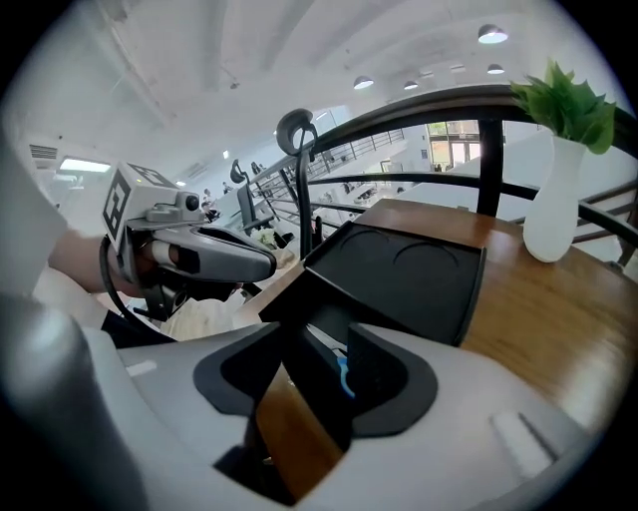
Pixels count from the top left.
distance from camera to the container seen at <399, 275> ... 7 in
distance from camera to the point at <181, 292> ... 5 in
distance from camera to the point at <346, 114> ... 174 in
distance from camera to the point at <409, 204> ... 16 in
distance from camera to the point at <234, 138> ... 133 in
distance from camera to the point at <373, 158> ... 215 in
